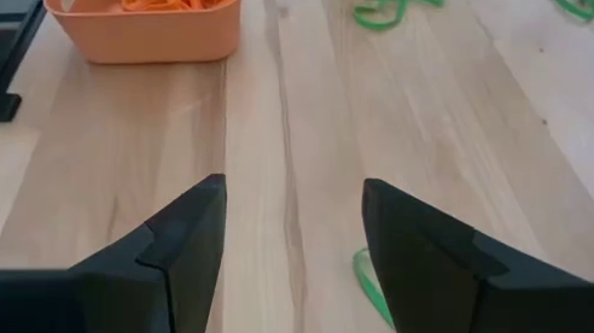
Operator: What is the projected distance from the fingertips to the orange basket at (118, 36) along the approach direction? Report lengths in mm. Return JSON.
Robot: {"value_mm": 210}
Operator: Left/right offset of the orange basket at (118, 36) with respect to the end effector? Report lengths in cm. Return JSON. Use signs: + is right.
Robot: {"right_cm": -12.1}
